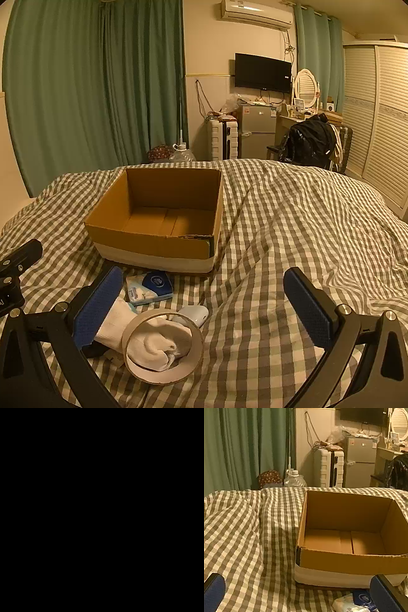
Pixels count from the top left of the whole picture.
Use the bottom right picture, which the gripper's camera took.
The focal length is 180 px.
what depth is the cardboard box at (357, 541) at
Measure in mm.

422 millimetres, roughly.

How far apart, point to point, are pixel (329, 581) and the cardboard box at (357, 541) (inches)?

Roughly 6.4 inches in a straight line.

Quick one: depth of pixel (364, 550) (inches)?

Roughly 15.6 inches from the viewpoint.

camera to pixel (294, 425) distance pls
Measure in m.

Maybe 1.983 metres.

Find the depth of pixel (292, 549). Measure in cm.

38.2 centimetres from the camera.

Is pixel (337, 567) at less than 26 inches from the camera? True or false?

True

